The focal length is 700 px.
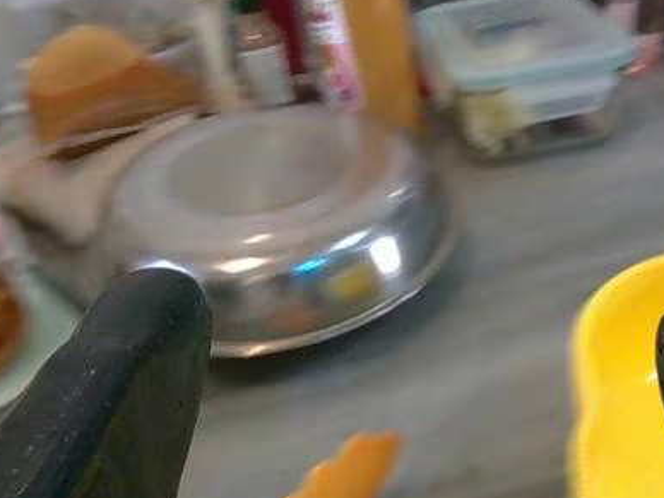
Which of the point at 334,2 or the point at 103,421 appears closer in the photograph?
the point at 103,421

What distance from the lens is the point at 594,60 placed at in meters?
0.358

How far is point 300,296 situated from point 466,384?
0.074 meters

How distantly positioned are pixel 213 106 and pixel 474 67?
0.536 ft

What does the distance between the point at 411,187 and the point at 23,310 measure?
0.579ft

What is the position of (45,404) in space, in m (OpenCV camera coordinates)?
(-0.027, 0.015, 0.066)

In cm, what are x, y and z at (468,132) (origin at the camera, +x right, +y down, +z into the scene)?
(7.9, -6.8, 39.8)

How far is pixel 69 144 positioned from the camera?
39.4 cm

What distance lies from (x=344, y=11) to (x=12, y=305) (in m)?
0.211

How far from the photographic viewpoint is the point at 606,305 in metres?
0.207

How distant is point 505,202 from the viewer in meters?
0.368

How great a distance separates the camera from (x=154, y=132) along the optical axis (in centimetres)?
40.5

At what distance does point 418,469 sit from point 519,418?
42 millimetres

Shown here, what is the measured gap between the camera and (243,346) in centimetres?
27.5

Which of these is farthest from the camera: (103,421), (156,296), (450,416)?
(450,416)

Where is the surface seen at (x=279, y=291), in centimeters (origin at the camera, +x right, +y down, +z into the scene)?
(-2.0, 1.7, 27.6)

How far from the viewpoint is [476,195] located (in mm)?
379

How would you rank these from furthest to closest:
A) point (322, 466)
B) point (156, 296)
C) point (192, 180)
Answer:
point (192, 180)
point (322, 466)
point (156, 296)

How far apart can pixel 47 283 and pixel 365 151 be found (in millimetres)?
168

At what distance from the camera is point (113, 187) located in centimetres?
33.2

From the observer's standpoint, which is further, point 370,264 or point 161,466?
point 370,264

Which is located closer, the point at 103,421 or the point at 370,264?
the point at 103,421

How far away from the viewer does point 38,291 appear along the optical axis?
339 millimetres
